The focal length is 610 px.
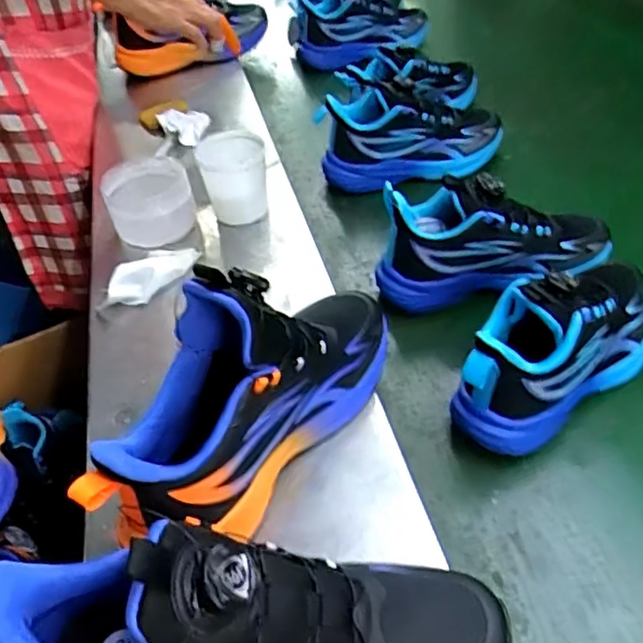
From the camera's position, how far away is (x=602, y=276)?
0.532 m

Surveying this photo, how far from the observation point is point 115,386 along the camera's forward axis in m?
0.552

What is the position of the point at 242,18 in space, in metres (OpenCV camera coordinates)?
(-0.128, -0.494, 1.002)

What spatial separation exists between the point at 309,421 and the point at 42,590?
20.2 cm

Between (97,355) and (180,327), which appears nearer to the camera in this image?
(180,327)

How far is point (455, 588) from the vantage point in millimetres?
335

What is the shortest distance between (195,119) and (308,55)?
30.0 centimetres

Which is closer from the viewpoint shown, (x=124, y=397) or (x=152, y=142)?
(x=124, y=397)

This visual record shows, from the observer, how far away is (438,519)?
44.5cm

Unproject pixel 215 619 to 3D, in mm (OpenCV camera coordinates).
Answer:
(-44, 125, 259)

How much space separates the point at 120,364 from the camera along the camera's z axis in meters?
0.562

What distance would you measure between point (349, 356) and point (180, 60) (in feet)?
2.396

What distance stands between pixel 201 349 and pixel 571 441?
0.955 feet

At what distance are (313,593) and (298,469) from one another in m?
0.167

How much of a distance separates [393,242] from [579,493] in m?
0.257

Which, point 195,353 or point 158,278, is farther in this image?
point 158,278

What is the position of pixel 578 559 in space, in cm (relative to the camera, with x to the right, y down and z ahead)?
(17.3, 16.1, 41.5)

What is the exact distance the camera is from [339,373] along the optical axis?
17.97 inches

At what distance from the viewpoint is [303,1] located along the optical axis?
962mm

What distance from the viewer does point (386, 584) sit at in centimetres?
33.1

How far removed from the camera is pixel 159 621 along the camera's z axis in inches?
9.78

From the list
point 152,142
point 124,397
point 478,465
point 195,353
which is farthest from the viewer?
point 152,142

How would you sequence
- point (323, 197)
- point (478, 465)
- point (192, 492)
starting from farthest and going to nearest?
point (323, 197) > point (478, 465) > point (192, 492)
